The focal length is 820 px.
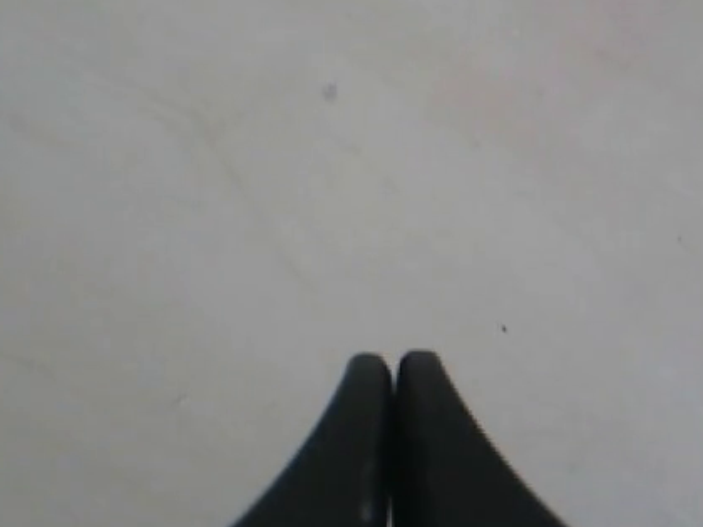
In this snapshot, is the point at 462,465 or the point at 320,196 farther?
the point at 320,196

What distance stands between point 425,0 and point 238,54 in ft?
0.162

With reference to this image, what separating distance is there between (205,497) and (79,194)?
9.1cm

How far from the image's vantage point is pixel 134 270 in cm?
21.7

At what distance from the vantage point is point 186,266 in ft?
0.718

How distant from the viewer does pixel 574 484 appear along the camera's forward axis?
255 millimetres

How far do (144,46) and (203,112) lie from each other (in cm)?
2.1

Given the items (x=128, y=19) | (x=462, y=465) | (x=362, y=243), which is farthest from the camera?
(x=362, y=243)

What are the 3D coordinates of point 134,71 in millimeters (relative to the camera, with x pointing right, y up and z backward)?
(-53, 47, -202)

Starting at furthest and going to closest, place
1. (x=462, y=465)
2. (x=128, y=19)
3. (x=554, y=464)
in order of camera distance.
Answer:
(x=554, y=464), (x=128, y=19), (x=462, y=465)

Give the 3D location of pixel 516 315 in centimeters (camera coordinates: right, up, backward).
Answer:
(4.7, -1.5, -23.5)

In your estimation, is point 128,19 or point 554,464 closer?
point 128,19

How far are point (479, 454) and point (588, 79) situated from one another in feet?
0.503

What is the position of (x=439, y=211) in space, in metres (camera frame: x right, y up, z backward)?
(0.024, 0.014, -0.223)

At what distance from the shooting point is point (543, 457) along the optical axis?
25.1 cm

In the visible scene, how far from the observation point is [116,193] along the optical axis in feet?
0.691

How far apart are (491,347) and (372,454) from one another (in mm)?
152

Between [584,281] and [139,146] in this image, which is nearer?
[139,146]

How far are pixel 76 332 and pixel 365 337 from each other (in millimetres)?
75

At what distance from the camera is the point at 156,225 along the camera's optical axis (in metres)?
0.214

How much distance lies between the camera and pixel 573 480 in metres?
0.255

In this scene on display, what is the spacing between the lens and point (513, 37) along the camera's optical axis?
0.211 m

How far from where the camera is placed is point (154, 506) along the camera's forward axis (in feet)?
0.784
